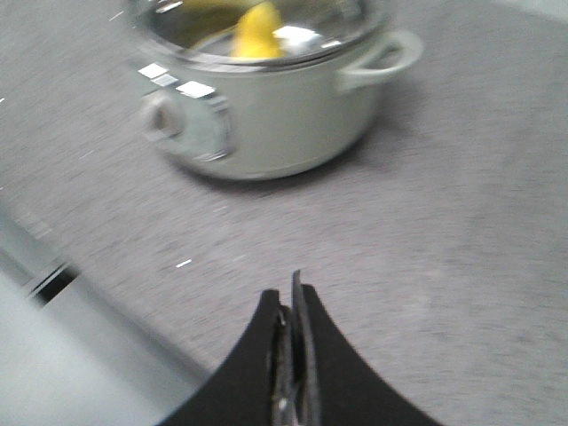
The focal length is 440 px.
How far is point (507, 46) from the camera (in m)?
0.586
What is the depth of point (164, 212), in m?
0.414
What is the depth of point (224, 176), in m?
0.408
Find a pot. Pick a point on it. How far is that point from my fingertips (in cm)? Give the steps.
Where the fingertips would meet: at (292, 322), depth: about 11.7 cm
Pot: at (232, 117), depth: about 34.9 cm
Ahead = object depth - fingertip depth = 34.9 - 11.7 = 23.2 cm
Right of the fingertips: about -4.2 cm
Down from the fingertips: about -10.0 cm
Distance = sqrt(ahead^2 + right^2 + down^2) = sqrt(23.2^2 + (-4.2)^2 + (-10.0)^2) = 25.6 cm
